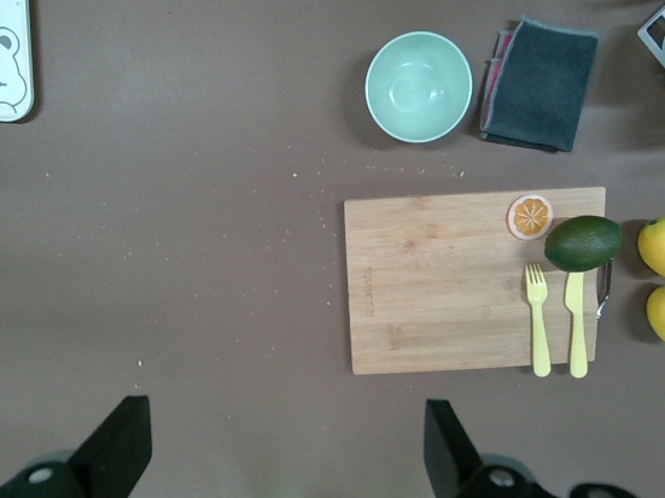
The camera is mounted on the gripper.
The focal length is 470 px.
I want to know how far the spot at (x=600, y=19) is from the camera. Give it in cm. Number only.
55.1
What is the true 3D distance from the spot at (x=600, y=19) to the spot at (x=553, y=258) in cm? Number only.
28.9
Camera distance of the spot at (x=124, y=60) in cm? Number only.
55.8
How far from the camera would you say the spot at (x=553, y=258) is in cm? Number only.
56.3
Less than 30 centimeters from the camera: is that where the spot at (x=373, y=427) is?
no
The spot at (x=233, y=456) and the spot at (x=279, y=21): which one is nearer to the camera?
spot at (x=279, y=21)
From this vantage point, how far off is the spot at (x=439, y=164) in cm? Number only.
58.6
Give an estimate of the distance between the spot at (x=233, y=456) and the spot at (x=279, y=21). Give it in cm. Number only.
59.3
